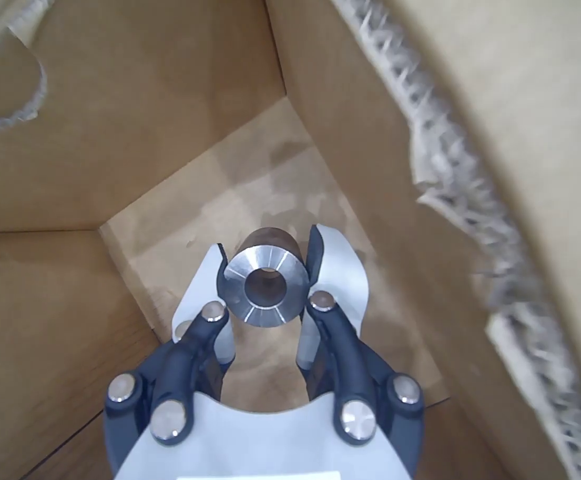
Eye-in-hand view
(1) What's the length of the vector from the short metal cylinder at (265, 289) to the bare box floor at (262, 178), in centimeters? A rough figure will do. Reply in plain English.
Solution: As the crow flies, the short metal cylinder at (265, 289) to the bare box floor at (262, 178) is 13 cm.
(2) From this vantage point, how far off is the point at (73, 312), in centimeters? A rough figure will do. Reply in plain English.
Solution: From where the picture was taken, the point at (73, 312) is about 18 cm away.
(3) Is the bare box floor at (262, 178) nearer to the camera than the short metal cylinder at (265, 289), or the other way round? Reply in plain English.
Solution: From the camera's viewpoint, the closer of the short metal cylinder at (265, 289) and the bare box floor at (262, 178) is the short metal cylinder.
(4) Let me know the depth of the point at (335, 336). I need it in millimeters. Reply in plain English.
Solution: The z-distance from the camera to the point at (335, 336) is 79 mm.
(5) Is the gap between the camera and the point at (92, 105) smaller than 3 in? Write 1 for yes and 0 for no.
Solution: 0
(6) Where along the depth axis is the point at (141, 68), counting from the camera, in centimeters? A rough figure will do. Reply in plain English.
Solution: The point at (141, 68) lies at roughly 11 cm from the camera.
